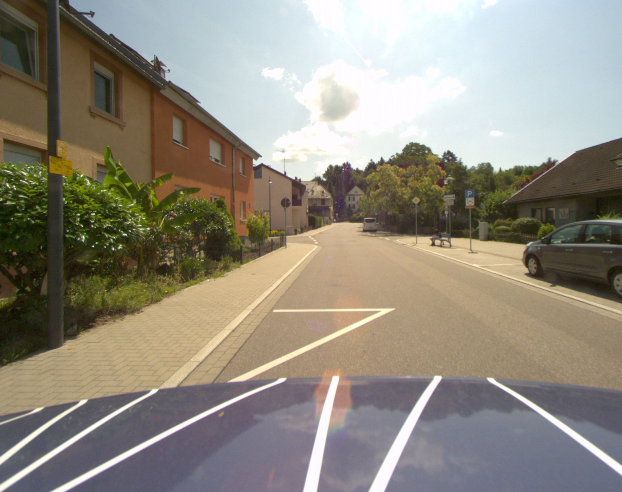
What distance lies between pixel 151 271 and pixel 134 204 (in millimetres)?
1709

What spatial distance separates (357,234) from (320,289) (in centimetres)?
2993

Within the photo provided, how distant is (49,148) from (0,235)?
510 centimetres

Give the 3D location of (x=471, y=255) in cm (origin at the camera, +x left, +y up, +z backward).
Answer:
(-776, -47, -1395)

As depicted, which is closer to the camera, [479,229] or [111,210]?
[111,210]

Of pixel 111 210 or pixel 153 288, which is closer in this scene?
pixel 111 210

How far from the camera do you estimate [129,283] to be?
6.84 meters

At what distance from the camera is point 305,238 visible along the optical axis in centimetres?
3194

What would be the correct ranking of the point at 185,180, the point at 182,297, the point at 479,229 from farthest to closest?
1. the point at 479,229
2. the point at 185,180
3. the point at 182,297

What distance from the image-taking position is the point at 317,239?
2902 centimetres

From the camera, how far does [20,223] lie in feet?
13.3

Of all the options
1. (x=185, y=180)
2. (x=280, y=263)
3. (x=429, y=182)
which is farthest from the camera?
(x=429, y=182)

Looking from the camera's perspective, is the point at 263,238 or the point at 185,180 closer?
the point at 185,180

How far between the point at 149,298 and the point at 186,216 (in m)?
3.27

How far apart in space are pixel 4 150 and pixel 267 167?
3375 centimetres

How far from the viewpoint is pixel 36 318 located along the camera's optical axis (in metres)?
4.61

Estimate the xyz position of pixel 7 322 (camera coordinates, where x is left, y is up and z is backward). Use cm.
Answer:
(475, -118, -531)

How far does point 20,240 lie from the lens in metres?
3.88

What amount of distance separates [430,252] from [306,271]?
8.80 m

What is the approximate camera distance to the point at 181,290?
7.76 metres

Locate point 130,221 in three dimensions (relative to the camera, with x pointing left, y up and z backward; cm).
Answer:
(305, 44, -544)

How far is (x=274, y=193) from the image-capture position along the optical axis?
40.1m

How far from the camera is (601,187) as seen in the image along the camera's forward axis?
15.7 m
